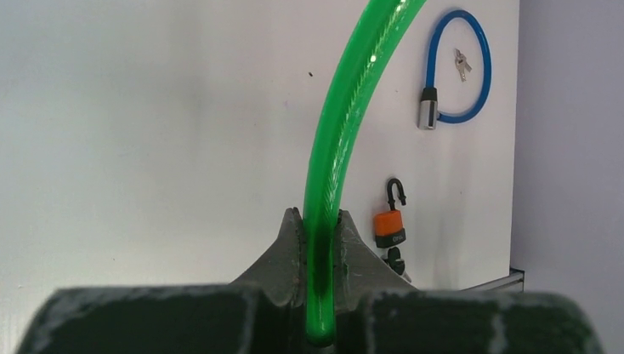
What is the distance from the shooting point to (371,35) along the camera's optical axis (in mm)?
103

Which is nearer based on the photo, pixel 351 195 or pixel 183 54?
pixel 183 54

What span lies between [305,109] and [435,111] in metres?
0.222

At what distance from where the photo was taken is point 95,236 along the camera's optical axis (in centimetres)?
28.5

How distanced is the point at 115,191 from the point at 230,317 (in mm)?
297

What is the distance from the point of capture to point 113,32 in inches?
11.32

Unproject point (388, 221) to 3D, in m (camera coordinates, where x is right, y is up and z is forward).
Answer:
(0.099, -0.058, 0.471)

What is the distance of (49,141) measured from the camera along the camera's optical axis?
265mm

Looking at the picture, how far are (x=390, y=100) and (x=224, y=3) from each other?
24.7cm

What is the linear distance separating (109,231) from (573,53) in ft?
2.800

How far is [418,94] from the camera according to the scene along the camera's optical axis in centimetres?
53.1

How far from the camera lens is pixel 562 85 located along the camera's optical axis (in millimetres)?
718

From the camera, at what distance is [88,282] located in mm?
283

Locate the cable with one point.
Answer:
(332, 155)

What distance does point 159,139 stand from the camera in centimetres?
31.1

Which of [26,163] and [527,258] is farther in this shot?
[527,258]

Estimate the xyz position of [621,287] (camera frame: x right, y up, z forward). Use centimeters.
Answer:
(56.4, -20.0, 63.6)

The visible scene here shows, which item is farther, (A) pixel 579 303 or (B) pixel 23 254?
(A) pixel 579 303
